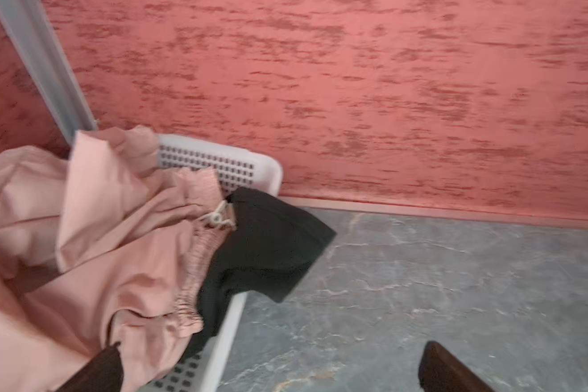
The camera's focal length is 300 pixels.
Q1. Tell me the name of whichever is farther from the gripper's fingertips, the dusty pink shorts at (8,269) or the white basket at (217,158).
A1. The white basket.

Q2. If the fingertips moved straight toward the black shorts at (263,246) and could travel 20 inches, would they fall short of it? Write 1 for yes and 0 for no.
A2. 0

